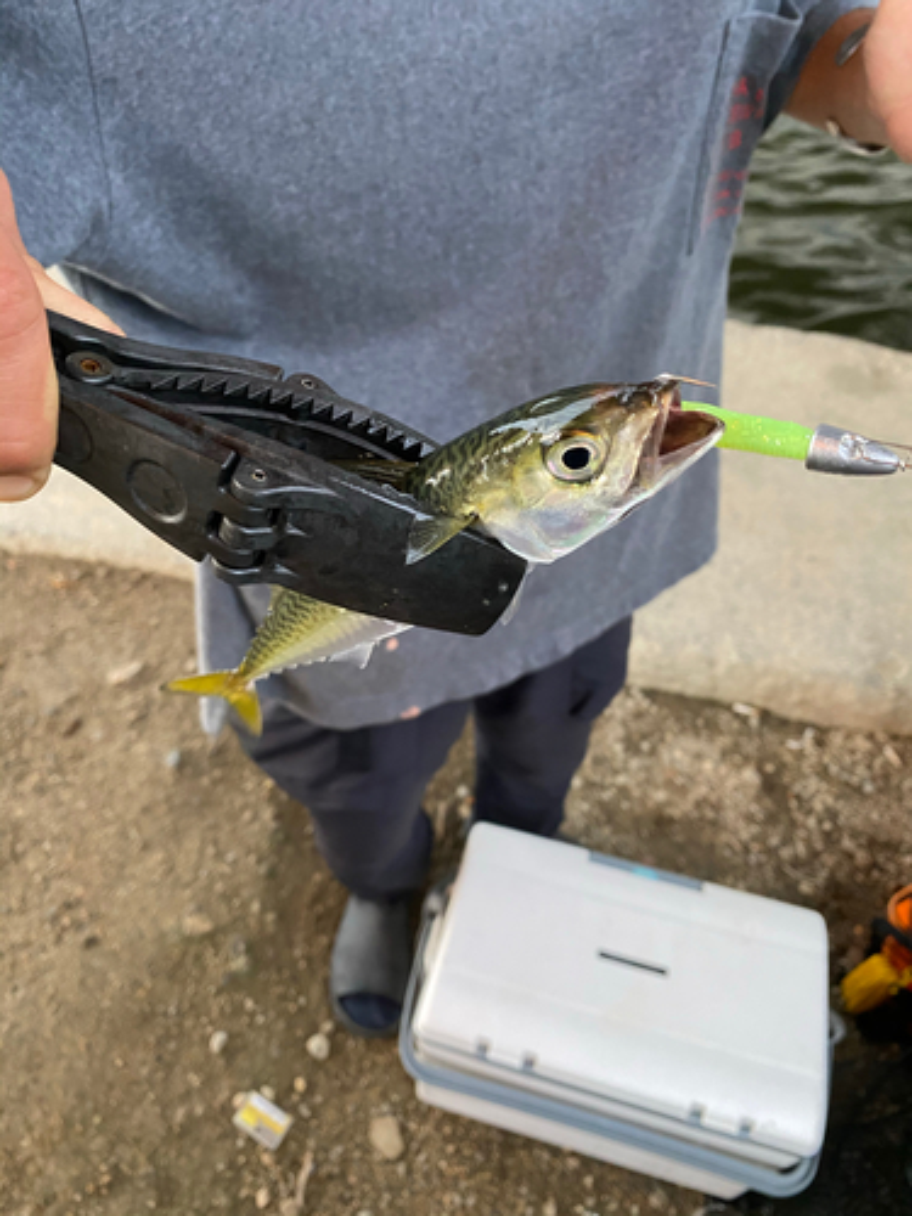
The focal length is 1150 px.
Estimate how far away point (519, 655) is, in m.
0.992
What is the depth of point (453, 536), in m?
0.587
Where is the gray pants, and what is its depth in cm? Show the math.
Location: (414, 750)
Endpoints: (312, 813), (623, 682)
Apparent span = √((623 - 312)² + (813 - 682)²) = 337 px
Physical span ≈ 33.0 cm
Depth = focal length · physical span / apparent span = 1150 · 33.0 / 337 = 112.6 cm
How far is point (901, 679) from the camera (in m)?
1.480
